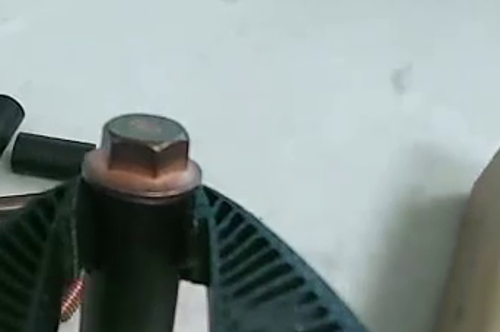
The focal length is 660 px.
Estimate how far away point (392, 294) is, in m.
0.264
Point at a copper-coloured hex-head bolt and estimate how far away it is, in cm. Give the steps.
Location: (140, 160)
Edges: (85, 157), (188, 157)
Size in pixels = 188 − 85 = 103 px
True size ≈ 2.0 cm
Depth = focal length × true size / size in pixels = 660 × 2.0 / 103 = 12.8 cm
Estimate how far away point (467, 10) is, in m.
0.416
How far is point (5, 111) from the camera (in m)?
0.290
